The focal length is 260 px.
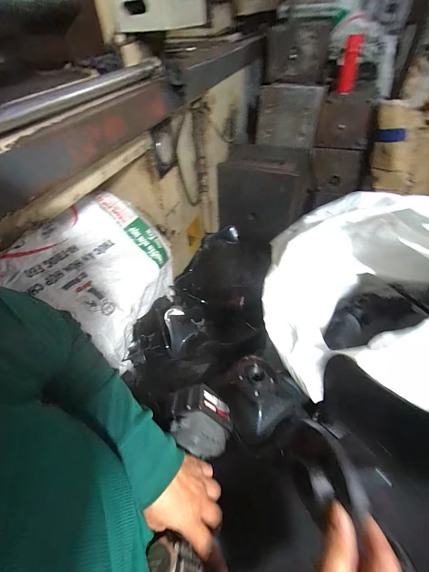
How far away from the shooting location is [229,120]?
117.8cm

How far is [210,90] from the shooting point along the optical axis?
0.965 meters

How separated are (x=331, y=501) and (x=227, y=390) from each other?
43.8 centimetres

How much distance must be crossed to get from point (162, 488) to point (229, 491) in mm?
205

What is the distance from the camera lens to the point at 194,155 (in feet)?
3.606

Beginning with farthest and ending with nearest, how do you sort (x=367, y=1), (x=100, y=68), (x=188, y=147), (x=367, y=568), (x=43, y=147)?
(x=367, y=1) → (x=188, y=147) → (x=100, y=68) → (x=43, y=147) → (x=367, y=568)

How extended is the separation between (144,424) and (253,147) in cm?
133.9

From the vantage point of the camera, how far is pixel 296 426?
1.925 feet

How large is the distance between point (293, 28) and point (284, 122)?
0.491 metres

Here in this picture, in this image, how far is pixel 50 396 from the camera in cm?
24.1

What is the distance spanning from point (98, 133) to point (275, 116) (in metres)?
0.974

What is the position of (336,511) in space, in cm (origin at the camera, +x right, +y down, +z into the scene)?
(10.5, 19.4, 22.7)

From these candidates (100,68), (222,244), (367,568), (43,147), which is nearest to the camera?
(367,568)

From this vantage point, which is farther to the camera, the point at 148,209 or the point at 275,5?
the point at 275,5

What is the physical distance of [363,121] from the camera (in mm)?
1213

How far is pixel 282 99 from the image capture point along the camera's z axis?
3.822 ft

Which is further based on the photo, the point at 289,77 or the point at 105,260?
the point at 289,77

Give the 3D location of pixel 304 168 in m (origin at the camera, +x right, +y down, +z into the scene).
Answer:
(0.477, -0.624, 1.396)

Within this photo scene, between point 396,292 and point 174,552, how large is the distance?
0.793m

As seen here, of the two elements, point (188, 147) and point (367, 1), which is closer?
point (188, 147)

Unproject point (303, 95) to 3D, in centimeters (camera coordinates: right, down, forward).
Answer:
(38.4, -82.5, 114.1)

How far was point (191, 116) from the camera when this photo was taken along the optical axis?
0.959 meters

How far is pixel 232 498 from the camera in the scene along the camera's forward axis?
43.6cm
